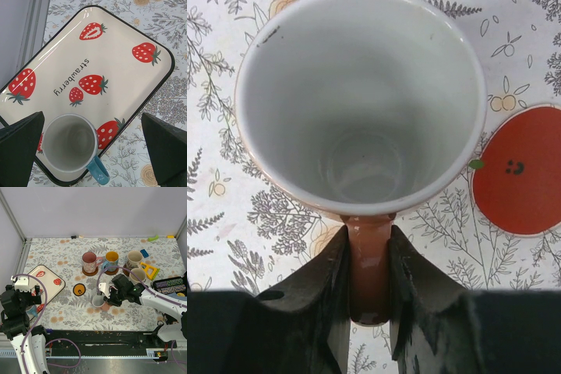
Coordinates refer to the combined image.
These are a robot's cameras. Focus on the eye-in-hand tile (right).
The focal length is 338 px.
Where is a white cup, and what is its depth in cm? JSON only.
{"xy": [361, 101], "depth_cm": 14.7}
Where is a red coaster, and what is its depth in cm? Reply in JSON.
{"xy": [531, 170], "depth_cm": 22.2}
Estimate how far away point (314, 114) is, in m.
0.140
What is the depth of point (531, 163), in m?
0.221
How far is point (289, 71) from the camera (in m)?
0.120
